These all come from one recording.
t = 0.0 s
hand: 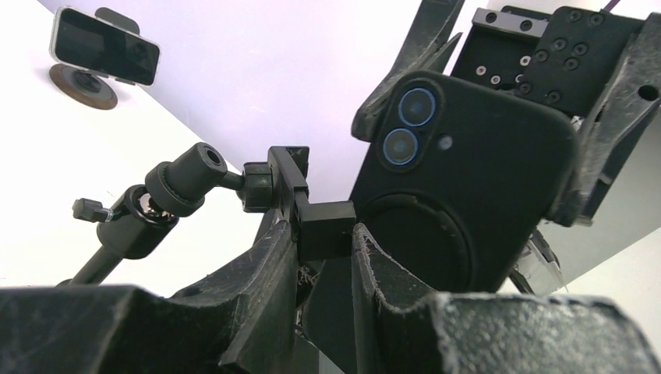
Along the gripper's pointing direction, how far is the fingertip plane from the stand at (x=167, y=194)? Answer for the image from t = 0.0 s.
1.0 cm.

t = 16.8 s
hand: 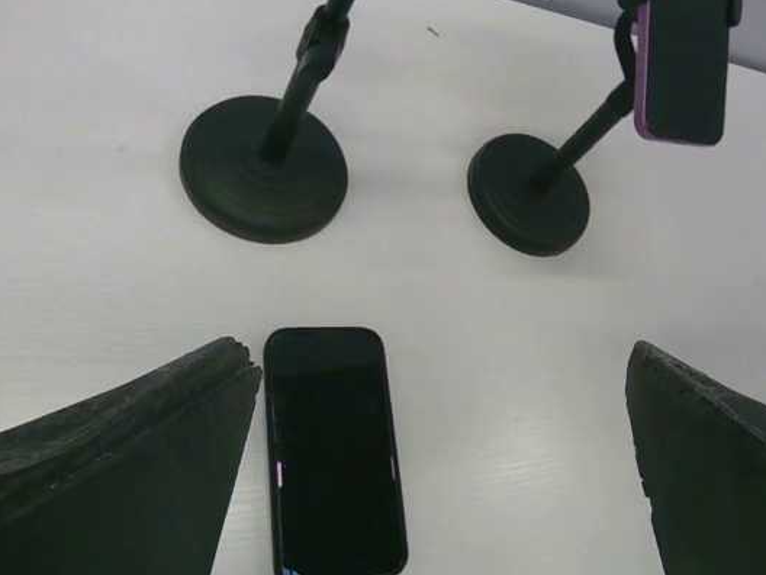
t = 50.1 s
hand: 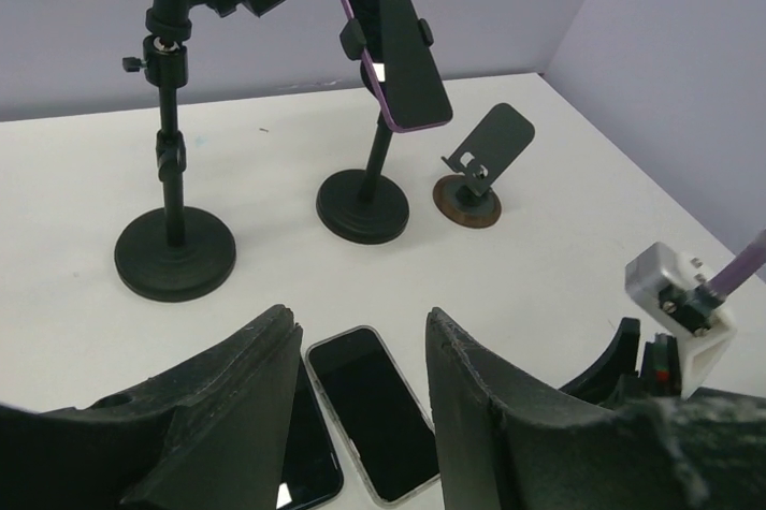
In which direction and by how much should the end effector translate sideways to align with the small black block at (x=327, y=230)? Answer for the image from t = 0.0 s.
Right 0.2 cm.

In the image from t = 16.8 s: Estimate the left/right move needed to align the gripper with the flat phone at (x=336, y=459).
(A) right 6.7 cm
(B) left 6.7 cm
B

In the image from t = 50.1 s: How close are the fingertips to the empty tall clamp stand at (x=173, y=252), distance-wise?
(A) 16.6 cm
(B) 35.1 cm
B

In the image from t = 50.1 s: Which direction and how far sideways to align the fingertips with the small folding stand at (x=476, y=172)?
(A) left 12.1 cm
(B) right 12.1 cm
B

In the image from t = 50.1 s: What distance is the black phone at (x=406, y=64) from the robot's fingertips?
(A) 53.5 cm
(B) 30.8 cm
B

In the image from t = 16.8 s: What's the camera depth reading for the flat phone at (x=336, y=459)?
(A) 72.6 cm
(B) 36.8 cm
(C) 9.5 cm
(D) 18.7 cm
B

